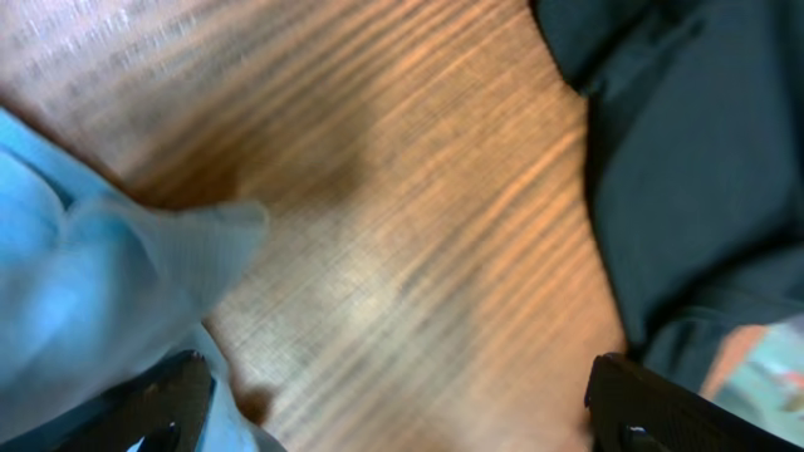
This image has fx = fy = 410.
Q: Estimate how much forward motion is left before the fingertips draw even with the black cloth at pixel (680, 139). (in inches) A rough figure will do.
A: 5 inches
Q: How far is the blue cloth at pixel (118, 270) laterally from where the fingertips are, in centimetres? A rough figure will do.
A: 7 centimetres to the left
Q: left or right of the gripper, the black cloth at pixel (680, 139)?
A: Right
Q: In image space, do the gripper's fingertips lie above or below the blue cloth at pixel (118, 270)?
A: Below
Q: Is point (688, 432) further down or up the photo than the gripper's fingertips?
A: Down
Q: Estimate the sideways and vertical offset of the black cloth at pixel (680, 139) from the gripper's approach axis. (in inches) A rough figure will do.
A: 5 inches to the right, then 1 inch up
